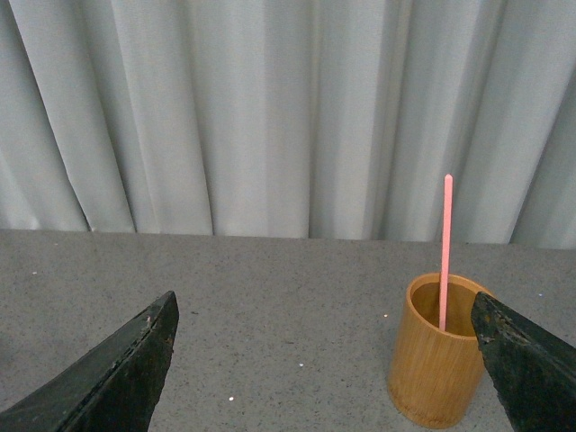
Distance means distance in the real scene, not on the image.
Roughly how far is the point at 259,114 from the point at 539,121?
40.4cm

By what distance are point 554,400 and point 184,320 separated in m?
0.443

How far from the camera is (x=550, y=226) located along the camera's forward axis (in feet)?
2.021

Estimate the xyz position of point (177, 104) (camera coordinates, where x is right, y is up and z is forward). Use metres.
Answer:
(-0.160, 0.168, 0.518)

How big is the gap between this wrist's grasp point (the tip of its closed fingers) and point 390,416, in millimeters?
323

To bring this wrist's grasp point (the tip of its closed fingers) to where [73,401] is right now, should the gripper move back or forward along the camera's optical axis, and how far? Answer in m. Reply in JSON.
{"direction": "back", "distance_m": 0.039}

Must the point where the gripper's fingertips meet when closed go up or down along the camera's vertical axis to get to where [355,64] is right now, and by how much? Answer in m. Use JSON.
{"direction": "up", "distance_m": 0.238}

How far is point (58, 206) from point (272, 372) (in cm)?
48.7

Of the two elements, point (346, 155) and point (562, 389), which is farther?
point (346, 155)

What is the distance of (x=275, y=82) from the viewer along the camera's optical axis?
49.7 centimetres

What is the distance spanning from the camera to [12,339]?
0.437 m

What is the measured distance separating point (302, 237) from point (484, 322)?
1.798 ft

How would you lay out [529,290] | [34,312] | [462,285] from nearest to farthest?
[462,285] < [34,312] < [529,290]

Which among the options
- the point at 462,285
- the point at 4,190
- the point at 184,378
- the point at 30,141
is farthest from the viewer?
the point at 4,190

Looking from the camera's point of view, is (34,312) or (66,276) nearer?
(34,312)

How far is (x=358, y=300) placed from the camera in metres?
0.497

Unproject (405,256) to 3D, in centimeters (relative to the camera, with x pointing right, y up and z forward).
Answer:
(19.2, -5.9, 58.8)

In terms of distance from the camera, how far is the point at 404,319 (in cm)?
32.4

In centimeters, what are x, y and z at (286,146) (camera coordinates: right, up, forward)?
(-0.3, 11.3, 54.8)

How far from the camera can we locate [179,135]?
1.774ft

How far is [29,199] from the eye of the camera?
62.1cm

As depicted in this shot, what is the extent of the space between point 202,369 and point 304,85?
39.6 cm

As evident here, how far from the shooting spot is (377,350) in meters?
0.424

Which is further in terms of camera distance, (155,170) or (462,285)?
(155,170)

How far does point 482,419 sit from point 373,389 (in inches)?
4.26

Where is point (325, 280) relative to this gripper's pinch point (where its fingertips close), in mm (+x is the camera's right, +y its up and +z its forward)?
(47, -67, 433)

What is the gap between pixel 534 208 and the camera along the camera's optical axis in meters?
0.618
